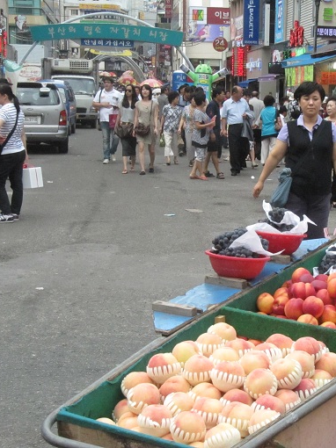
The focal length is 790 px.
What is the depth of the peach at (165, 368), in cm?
293.6
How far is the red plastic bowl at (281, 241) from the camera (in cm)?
423.8
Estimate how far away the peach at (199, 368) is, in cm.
291.6
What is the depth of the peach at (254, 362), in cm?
293.9
